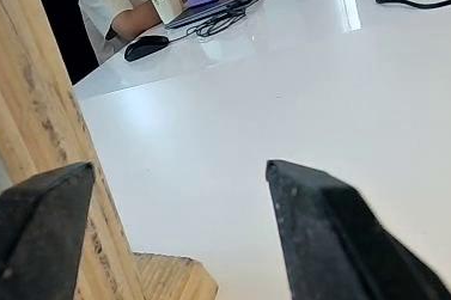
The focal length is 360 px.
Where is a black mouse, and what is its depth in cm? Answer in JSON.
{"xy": [145, 46], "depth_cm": 78.8}
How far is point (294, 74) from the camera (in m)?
0.380
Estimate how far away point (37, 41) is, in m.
0.115
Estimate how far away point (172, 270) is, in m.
0.193
